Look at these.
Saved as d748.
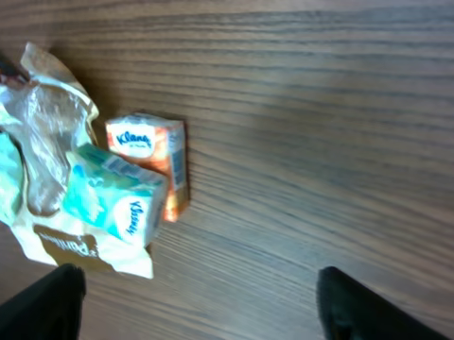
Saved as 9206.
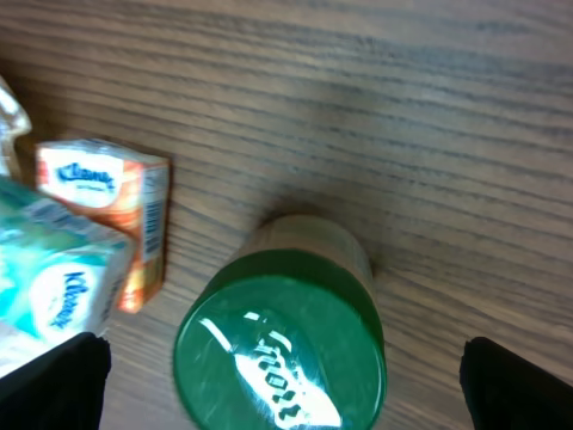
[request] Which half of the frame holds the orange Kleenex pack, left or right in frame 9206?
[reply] left
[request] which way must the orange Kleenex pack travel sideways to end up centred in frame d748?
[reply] right
